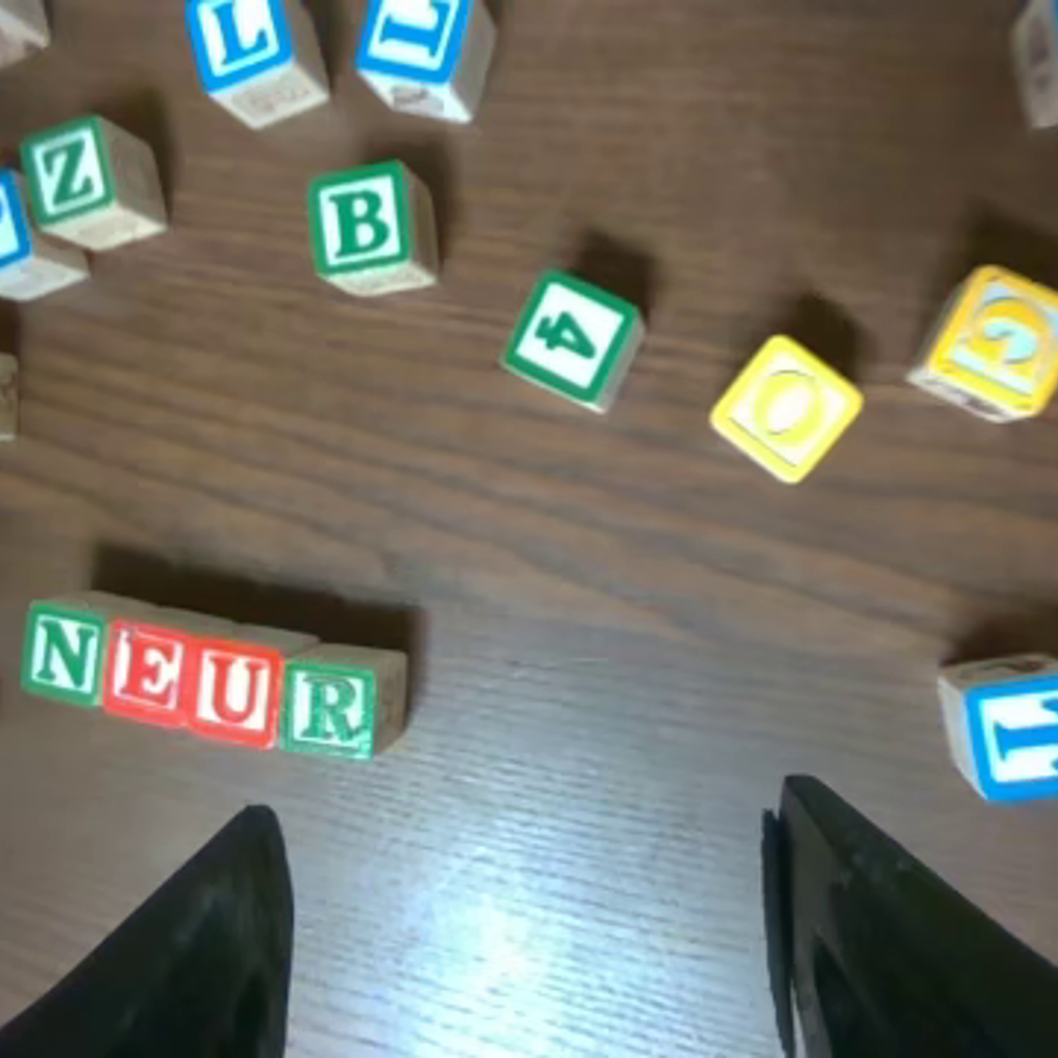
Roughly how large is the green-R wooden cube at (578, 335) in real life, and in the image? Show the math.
Real size ≈ 3.1 cm
Edge pixels: (552, 393), (600, 288)
Size in the image = √((600 − 552)² + (393 − 288)²) = 115 px
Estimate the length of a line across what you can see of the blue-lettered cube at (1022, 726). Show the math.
Real size ≈ 3.6 cm
Edge pixels: (1011, 659), (1034, 798)
Size in the image = √((1034 − 1011)² + (798 − 659)²) = 141 px
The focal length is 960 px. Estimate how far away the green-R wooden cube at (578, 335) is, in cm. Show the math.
Distance from the camera = focal length × real size / size in the image = 960 × 3.1 / 115 = 25.9 cm
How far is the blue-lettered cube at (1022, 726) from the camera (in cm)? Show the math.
Distance from the camera = focal length × real size / size in the image = 960 × 3.6 / 141 = 24.5 cm
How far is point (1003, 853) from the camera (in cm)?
27.4
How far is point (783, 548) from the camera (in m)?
0.284
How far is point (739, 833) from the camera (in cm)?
29.1
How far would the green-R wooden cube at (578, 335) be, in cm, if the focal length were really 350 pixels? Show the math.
Distance from the camera = focal length × real size / size in the image = 350 × 3.1 / 115 = 9.4 cm
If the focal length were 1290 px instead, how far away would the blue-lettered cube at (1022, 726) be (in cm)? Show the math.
Distance from the camera = focal length × real size / size in the image = 1290 × 3.6 / 141 = 32.9 cm
